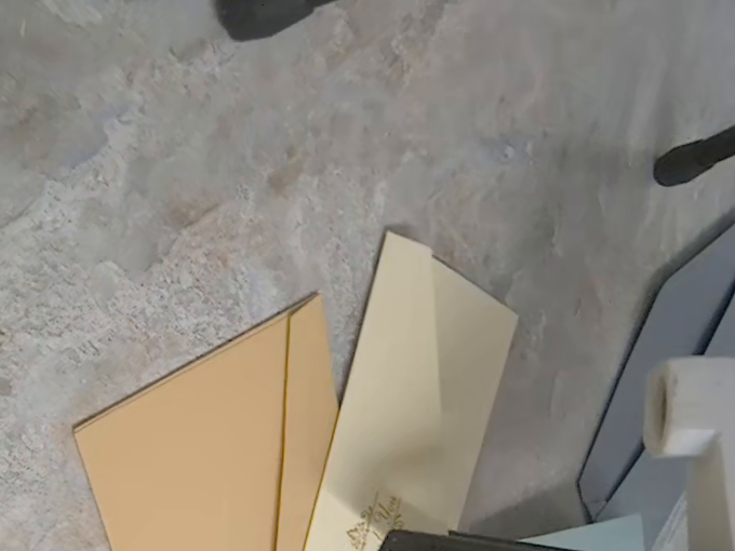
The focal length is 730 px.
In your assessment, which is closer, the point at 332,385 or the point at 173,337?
the point at 173,337

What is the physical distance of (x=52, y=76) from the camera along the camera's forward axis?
19.1 centimetres

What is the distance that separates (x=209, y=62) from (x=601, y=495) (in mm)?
362

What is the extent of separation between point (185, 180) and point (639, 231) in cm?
31.1

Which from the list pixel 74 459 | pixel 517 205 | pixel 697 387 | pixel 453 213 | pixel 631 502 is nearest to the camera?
pixel 74 459

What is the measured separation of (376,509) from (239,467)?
0.086 metres

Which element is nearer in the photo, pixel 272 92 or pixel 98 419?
pixel 98 419

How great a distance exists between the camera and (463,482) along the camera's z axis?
0.365 meters

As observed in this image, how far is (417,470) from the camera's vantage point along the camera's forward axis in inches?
13.21

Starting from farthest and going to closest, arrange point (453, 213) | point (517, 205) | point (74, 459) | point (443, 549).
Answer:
point (517, 205) → point (453, 213) → point (443, 549) → point (74, 459)

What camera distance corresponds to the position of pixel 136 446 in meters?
0.218

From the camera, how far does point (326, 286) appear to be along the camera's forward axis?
281mm

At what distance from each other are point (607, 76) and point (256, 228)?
23.2 cm

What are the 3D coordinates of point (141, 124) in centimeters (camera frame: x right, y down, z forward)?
(-6.6, -4.1, 21.4)

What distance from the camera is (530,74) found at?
1.210ft

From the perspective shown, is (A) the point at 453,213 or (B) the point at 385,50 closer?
(B) the point at 385,50

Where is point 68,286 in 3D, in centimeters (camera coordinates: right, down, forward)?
(-8.5, 0.2, 19.7)

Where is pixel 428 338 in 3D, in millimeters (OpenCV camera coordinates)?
(23, 27, 333)

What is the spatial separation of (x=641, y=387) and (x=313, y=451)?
0.278m

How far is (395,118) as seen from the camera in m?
0.302

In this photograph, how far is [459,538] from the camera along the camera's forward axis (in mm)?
288

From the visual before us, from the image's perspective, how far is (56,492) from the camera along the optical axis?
0.196m

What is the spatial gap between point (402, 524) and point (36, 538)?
0.598ft
